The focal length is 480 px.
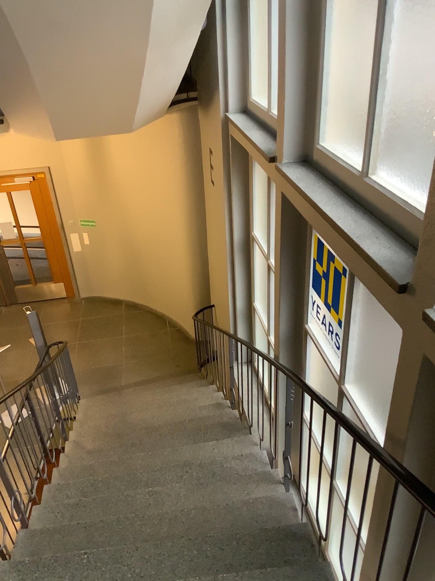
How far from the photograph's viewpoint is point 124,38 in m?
2.91

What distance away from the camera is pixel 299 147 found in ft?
9.38

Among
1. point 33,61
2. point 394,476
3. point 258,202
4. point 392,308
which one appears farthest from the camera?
point 258,202

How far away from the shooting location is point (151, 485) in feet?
10.6

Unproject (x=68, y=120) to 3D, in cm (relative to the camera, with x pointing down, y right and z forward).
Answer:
(-143, -130, 419)

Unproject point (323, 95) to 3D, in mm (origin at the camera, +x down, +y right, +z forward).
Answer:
(-1081, 616, 2754)

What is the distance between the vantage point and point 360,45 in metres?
2.37

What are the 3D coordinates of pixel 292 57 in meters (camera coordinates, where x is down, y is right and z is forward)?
(-1.25, 0.42, 2.64)

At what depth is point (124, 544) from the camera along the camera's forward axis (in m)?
2.53

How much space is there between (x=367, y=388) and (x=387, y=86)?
1.53m

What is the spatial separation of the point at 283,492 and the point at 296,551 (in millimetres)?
569

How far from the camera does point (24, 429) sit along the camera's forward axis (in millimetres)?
3170

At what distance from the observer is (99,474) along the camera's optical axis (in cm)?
350

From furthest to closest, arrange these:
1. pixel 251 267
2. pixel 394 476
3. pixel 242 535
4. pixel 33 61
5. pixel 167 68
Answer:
1. pixel 251 267
2. pixel 167 68
3. pixel 33 61
4. pixel 242 535
5. pixel 394 476

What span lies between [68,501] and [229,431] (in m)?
1.52

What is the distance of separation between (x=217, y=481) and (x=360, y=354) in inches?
53.0

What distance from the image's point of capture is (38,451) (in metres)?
3.38

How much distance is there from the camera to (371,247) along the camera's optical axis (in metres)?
1.86

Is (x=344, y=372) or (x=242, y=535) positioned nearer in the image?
(x=242, y=535)

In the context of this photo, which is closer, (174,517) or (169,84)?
(174,517)

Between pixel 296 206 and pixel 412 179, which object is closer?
pixel 412 179

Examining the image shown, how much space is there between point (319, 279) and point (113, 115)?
2.50 m

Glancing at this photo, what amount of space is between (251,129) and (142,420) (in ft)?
9.34
